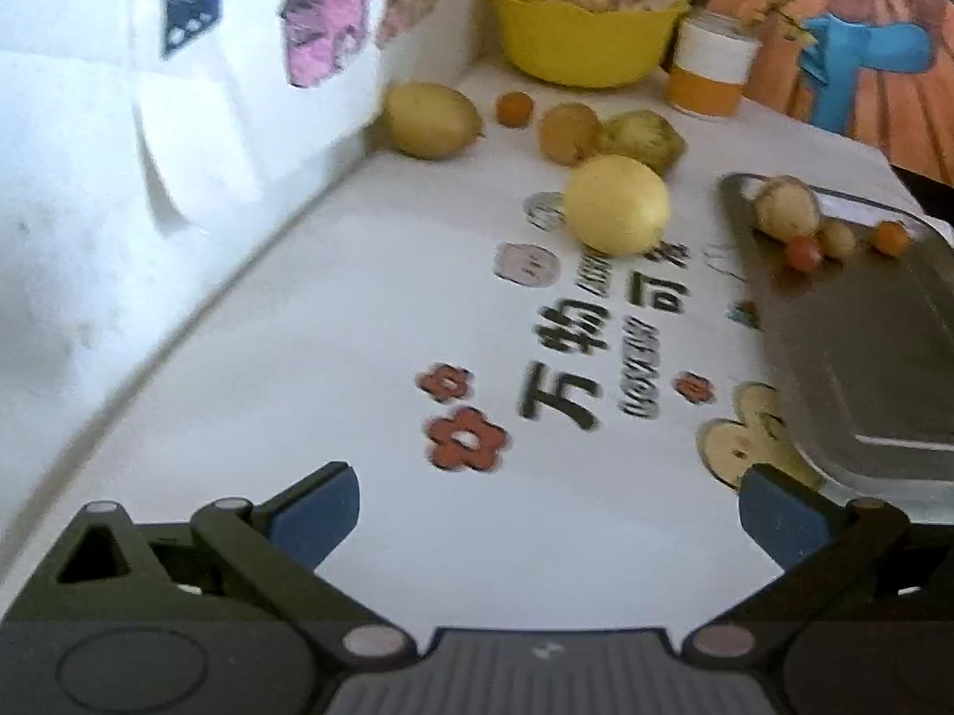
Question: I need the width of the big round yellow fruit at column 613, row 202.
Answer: ~2.2 in

